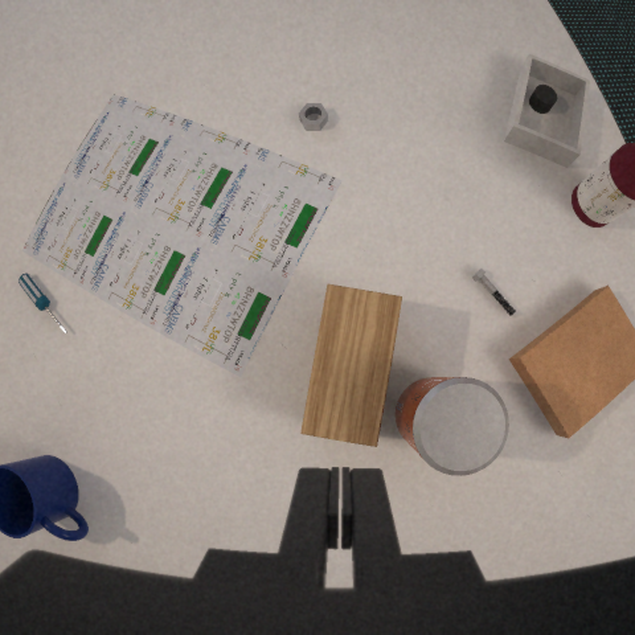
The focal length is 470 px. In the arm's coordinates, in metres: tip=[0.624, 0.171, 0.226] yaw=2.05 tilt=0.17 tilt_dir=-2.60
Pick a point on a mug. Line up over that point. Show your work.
Mug: pixel (45, 491)
Where the gripper would land: (344, 419)
Offset right in the image ≈ -0.273 m
Offset up in the image ≈ -0.083 m
Image right, in the arm's axes = (cos(yaw), sin(yaw)) = (cos(2.05), sin(2.05)) = (-0.461, 0.887)
Image up, in the arm's axes = (-sin(yaw), cos(yaw)) = (-0.887, -0.461)
Move = offset right × image right + offset up × image up = -0.273 × (-0.461, 0.887) + (-0.083) × (-0.887, -0.461) = (0.199, -0.204) m
New position = tip + move = (0.624, 0.171) + (0.199, -0.204) = (0.823, -0.033) m
Distance to move = √(0.199² + (-0.204)²) = 0.285 m
Already lined up (within 0.02 m)? 0.285 ≥ 0.02, so no
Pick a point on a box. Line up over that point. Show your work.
Box: pixel (582, 361)
Where the gripper would land: (344, 419)
Offset right in the image ≈ 0.218 m
Offset up in the image ≈ 0.042 m
Image right, in the arm's axes = (cos(yaw), sin(yaw)) = (cos(2.05), sin(2.05)) = (-0.461, 0.887)
Image up, in the arm's axes = (-sin(yaw), cos(yaw)) = (-0.887, -0.461)
Move = offset right × image right + offset up × image up = 0.218 × (-0.461, 0.887) + 0.042 × (-0.887, -0.461) = (-0.138, 0.174) m
New position = tip + move = (0.624, 0.171) + (-0.138, 0.174) = (0.486, 0.345) m
Distance to move = √((-0.138)² + 0.174²) = 0.222 m
Already lined up (within 0.02 m)? 0.222 ≥ 0.02, so no
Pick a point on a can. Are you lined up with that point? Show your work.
Can: pixel (453, 422)
Where the gripper would land: (344, 419)
Offset right in the image ≈ 0.071 m
Offset up in the image ≈ 0.002 m
Image right, in the arm's axes = (cos(yaw), sin(yaw)) = (cos(2.05), sin(2.05)) = (-0.461, 0.887)
Image up, in the arm's axes = (-sin(yaw), cos(yaw)) = (-0.887, -0.461)
Move = offset right × image right + offset up × image up = 0.071 × (-0.461, 0.887) + 0.002 × (-0.887, -0.461) = (-0.035, 0.062) m
New position = tip + move = (0.624, 0.171) + (-0.035, 0.062) = (0.589, 0.233) m
Distance to move = √((-0.035)² + 0.062²) = 0.071 m
Lined up (within 0.02 m)? 0.071 ≥ 0.02, so no
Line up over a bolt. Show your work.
Bolt: pixel (492, 291)
Where the gripper would land: (344, 419)
Offset right in the image ≈ 0.137 m
Offset up in the image ≈ 0.109 m
Image right, in the arm's axes = (cos(yaw), sin(yaw)) = (cos(2.05), sin(2.05)) = (-0.461, 0.887)
Image up, in the arm's axes = (-sin(yaw), cos(yaw)) = (-0.887, -0.461)
Move = offset right × image right + offset up × image up = 0.137 × (-0.461, 0.887) + 0.109 × (-0.887, -0.461) = (-0.160, 0.071) m
New position = tip + move = (0.624, 0.171) + (-0.160, 0.071) = (0.464, 0.242) m
Distance to move = √((-0.160)² + 0.071²) = 0.175 m
Already lined up (within 0.02 m)? 0.175 ≥ 0.02, so no
